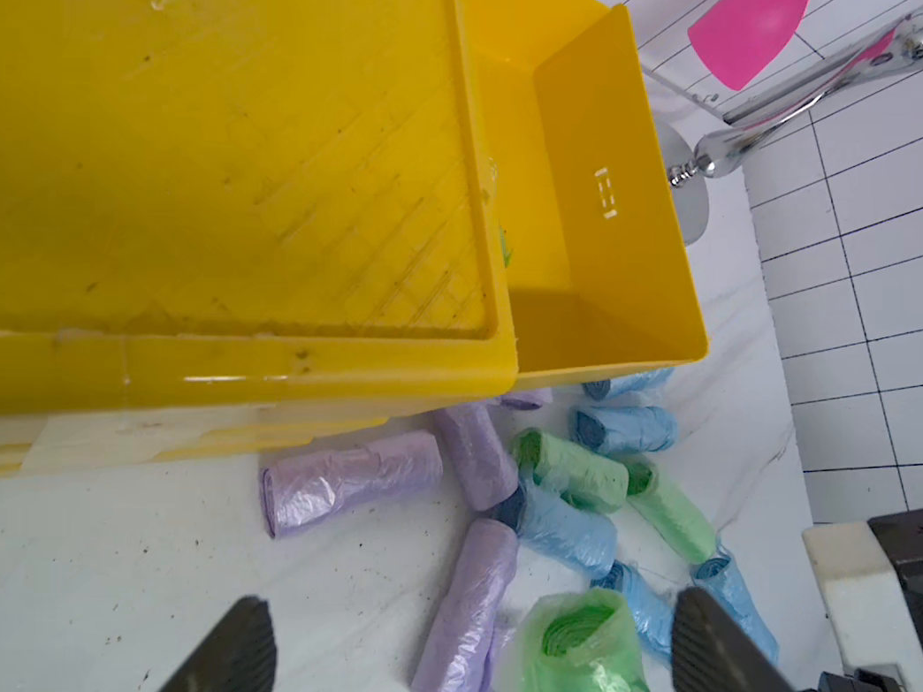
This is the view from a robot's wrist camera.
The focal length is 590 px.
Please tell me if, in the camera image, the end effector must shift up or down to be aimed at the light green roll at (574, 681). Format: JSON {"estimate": "down"}
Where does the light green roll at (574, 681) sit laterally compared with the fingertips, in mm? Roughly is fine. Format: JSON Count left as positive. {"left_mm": -40}
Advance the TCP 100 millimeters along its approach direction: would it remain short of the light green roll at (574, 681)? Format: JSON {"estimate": false}
